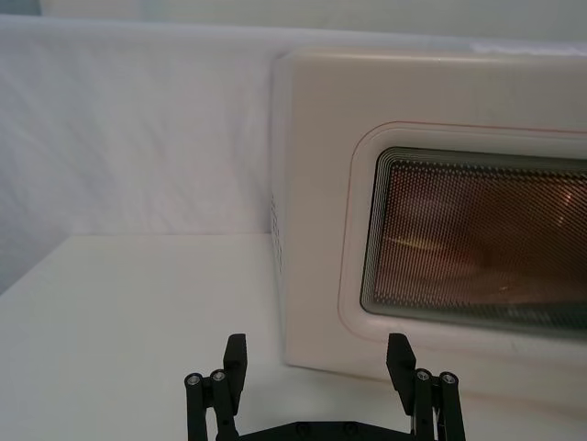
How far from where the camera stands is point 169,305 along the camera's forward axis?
1.373 feet

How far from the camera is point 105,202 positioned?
0.539m

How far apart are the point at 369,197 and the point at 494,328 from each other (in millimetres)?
157

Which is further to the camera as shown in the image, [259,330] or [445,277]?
[259,330]

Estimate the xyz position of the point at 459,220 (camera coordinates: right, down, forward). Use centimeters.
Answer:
(12.0, 0.0, 26.7)

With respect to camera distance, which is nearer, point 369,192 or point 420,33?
point 369,192

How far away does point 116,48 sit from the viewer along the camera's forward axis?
0.461 meters

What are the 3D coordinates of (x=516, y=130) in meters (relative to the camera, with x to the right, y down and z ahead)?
(0.150, -0.061, 0.245)

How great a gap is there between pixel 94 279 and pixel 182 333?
0.155 metres

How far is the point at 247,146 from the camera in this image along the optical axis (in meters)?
0.534

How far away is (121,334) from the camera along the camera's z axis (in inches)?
14.62

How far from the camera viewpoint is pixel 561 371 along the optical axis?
0.301 metres

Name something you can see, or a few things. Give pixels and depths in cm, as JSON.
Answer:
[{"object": "door", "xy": [459, 239], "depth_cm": 27.3}]

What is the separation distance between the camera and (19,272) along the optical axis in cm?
56.2

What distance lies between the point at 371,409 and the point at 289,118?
246 mm

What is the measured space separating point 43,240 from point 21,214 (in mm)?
47

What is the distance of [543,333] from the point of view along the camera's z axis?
0.295 m

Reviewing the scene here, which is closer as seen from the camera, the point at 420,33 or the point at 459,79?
the point at 459,79
